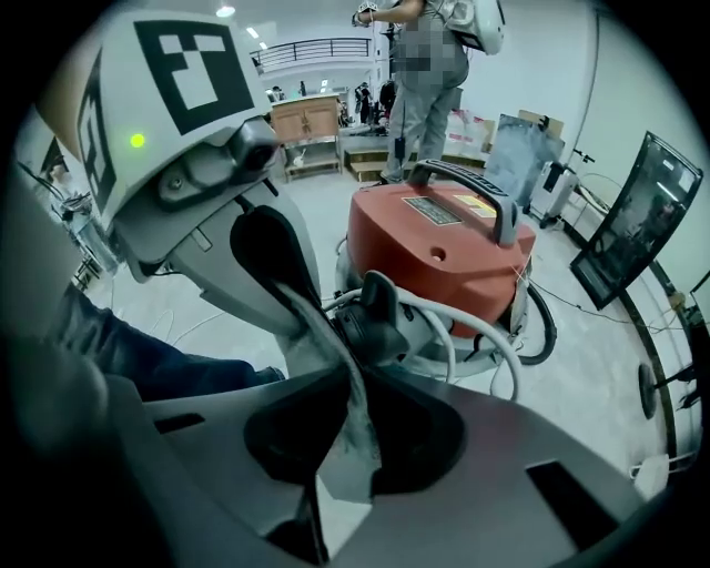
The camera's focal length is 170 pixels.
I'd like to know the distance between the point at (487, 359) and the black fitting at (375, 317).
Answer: roughly 6.4 inches
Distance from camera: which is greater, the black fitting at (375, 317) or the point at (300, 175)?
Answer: the point at (300, 175)
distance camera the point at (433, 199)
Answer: roughly 6.8 inches
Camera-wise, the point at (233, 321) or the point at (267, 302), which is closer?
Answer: the point at (267, 302)
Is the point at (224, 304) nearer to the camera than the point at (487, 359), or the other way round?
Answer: the point at (224, 304)
